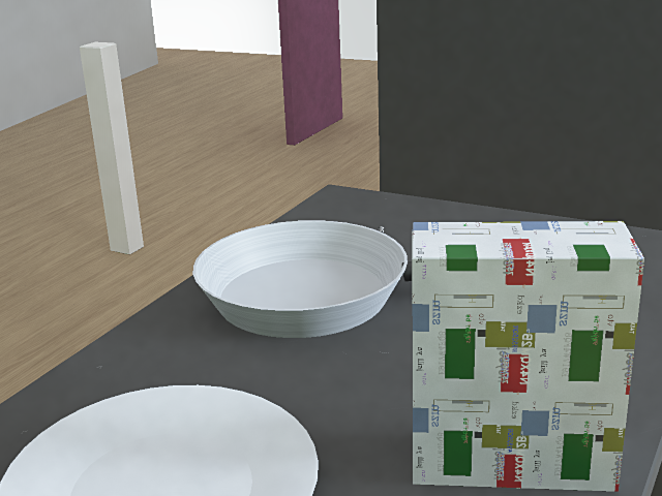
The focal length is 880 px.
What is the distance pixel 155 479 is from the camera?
708 millimetres

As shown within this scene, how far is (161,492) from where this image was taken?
2.275ft

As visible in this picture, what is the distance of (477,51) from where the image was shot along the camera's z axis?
1.379 m

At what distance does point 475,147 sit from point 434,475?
0.835 meters

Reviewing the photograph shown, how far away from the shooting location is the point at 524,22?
4.356 feet

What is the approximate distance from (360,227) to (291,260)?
0.095 m

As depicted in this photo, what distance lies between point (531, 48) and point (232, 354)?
2.376ft

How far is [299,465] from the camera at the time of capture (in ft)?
2.299

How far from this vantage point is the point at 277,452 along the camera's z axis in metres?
0.724

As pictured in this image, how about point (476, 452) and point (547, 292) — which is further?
point (476, 452)

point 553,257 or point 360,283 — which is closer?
point 553,257

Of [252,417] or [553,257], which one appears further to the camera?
[252,417]

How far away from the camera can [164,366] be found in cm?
87.7

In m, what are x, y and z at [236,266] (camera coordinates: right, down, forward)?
(-0.114, 0.022, 1.057)

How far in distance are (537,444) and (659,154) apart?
2.517 ft

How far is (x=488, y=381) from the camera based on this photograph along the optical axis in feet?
2.150

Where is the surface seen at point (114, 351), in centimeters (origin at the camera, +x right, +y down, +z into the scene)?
(-22.5, 10.8, 90.7)
